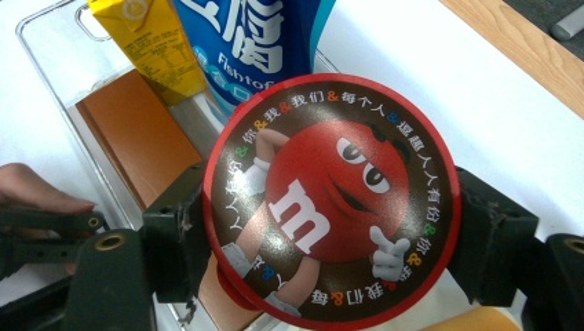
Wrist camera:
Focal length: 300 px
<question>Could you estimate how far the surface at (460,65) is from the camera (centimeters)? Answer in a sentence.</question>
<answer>The range from the camera to the surface at (460,65) is 28.4 cm.</answer>
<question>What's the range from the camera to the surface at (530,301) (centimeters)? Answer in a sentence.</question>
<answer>The surface at (530,301) sits 6.4 cm from the camera.</answer>
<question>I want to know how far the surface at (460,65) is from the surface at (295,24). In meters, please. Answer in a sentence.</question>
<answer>The direct distance between the surface at (460,65) and the surface at (295,24) works out to 0.242 m.</answer>
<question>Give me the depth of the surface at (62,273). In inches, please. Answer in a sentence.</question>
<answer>The surface at (62,273) appears at a camera distance of 8.9 in.</answer>
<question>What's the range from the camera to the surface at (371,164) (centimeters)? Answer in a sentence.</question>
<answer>The distance between the lens and the surface at (371,164) is 7.9 cm.</answer>
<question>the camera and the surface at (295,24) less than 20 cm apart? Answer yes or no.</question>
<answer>Yes.</answer>
